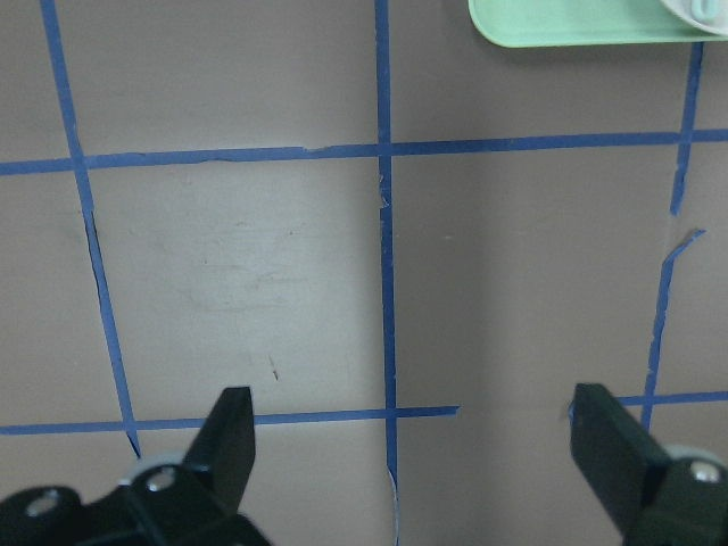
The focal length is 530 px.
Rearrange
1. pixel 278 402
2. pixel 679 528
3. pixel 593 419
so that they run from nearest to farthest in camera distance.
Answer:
pixel 679 528
pixel 593 419
pixel 278 402

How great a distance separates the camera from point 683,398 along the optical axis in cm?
49.4

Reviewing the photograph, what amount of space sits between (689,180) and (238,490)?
17.43 inches

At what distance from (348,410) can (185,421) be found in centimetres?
14.8

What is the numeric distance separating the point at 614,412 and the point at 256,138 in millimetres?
351

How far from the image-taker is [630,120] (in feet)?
1.375

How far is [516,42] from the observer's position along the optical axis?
1.282ft

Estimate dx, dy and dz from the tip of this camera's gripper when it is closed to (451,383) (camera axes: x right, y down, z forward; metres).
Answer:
(0.059, 0.063, 0.322)

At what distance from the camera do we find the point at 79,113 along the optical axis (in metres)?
0.403

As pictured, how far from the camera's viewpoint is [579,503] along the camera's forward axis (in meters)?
0.525

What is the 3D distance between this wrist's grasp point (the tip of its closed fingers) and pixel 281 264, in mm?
299

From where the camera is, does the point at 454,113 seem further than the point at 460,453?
No

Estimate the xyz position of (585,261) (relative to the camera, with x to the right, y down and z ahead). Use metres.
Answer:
(0.180, -0.009, 0.452)

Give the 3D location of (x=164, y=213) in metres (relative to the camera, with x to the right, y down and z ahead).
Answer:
(-0.168, -0.046, 0.427)

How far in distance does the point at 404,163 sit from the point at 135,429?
0.339 meters

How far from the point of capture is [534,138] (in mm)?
420

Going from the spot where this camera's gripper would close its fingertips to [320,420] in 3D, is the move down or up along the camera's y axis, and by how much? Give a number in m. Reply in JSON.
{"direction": "down", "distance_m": 0.098}

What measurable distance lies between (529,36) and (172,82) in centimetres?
26.9

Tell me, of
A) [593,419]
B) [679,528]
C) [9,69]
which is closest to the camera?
[679,528]

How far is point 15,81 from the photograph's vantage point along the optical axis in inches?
15.55

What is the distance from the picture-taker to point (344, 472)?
50.5cm

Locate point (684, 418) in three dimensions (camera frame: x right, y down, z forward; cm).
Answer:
(29.3, 13.9, 50.1)

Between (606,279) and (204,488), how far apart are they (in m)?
0.425

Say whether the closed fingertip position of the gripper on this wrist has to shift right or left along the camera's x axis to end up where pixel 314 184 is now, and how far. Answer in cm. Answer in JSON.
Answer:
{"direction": "left", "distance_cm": 5.8}

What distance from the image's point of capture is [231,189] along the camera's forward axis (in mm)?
423

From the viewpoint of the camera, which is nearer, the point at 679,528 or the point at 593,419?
the point at 679,528

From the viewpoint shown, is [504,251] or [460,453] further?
[460,453]
